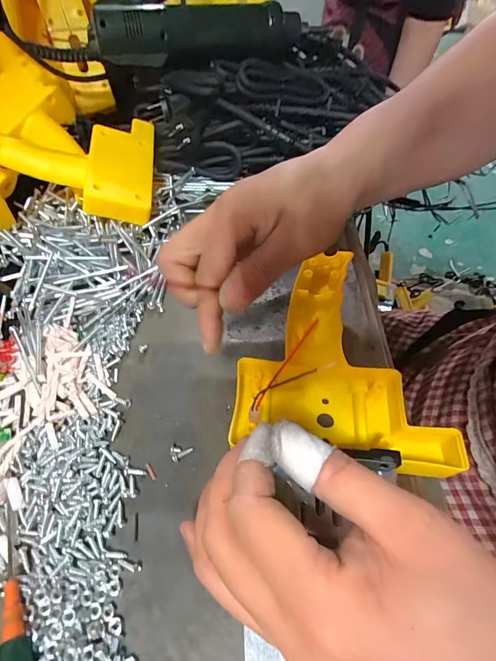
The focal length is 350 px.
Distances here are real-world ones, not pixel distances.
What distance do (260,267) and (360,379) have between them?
0.10 meters

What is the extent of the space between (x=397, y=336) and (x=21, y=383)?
0.39m

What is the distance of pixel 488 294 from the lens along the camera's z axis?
132.5 centimetres

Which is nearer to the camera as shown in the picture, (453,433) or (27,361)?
(453,433)

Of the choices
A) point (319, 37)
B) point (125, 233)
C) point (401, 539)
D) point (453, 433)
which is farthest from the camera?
point (319, 37)

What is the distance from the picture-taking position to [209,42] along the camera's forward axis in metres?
0.38

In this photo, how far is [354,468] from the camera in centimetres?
12.7

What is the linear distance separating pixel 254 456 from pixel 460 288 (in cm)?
146.9

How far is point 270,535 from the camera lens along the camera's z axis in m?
0.11

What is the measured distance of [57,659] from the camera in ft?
0.45

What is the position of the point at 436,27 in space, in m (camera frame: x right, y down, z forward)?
(0.401, -0.651, 0.912)

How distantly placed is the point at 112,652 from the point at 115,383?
155 mm

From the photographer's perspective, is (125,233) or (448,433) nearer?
(448,433)

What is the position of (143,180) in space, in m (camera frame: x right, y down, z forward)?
(-0.099, -0.136, 0.334)

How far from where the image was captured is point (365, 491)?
0.397 feet

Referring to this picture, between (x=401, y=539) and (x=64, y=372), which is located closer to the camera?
(x=401, y=539)

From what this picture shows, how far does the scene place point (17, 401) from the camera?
0.23 metres

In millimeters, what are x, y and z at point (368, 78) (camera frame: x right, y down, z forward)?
(138, -297, 481)

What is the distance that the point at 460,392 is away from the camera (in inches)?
11.79

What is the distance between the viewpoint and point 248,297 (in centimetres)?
18.8

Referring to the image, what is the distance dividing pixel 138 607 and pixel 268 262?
18.8 cm

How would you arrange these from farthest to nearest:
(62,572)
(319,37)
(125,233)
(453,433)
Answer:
(319,37), (125,233), (453,433), (62,572)

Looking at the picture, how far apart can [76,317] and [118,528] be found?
0.573 ft
